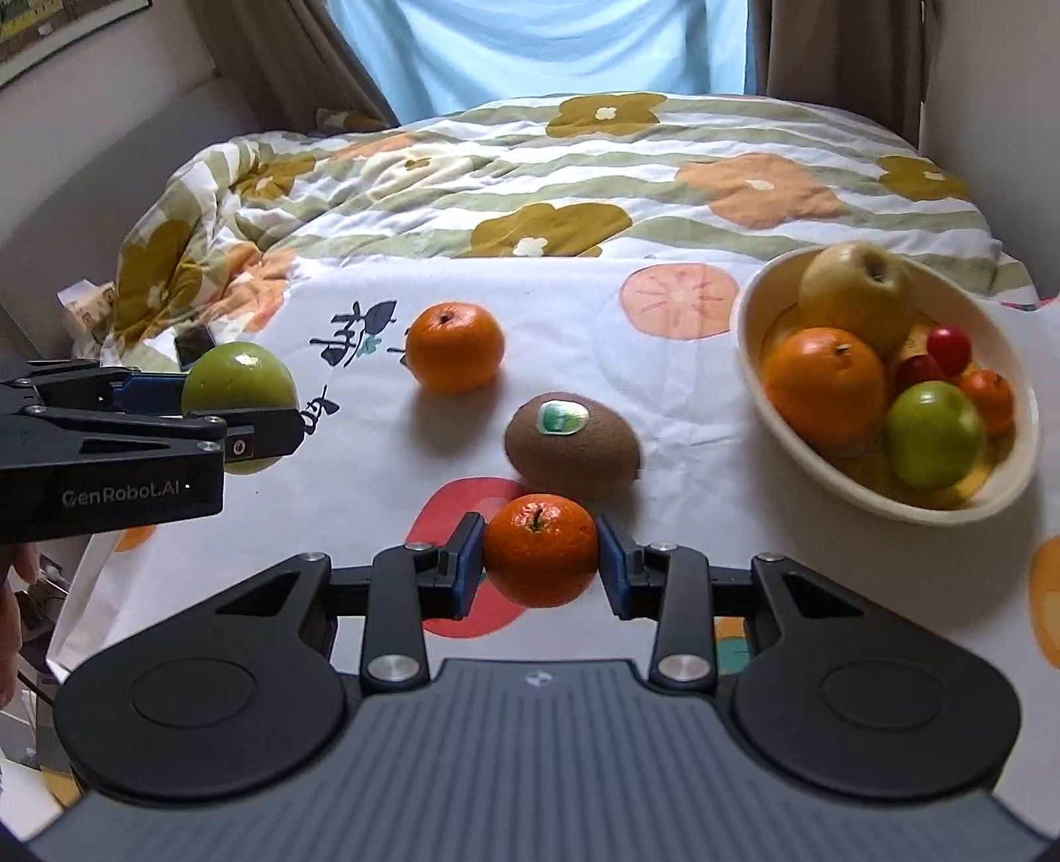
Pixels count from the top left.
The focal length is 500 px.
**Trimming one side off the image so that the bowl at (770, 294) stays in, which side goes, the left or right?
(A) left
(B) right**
A

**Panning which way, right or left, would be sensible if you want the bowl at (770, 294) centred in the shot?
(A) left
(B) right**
B

